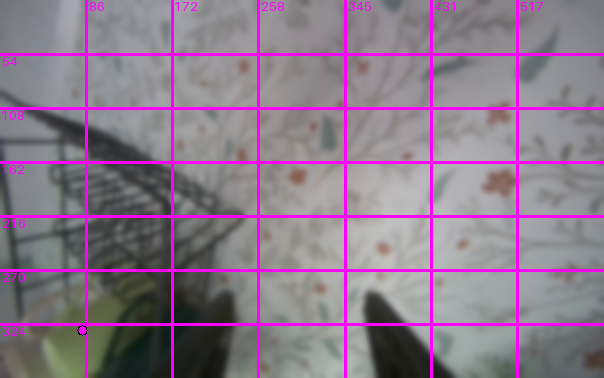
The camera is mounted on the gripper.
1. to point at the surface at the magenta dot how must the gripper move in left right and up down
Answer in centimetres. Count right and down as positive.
(-24.9, +16.3)
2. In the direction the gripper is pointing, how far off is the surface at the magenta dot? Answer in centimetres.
8.6
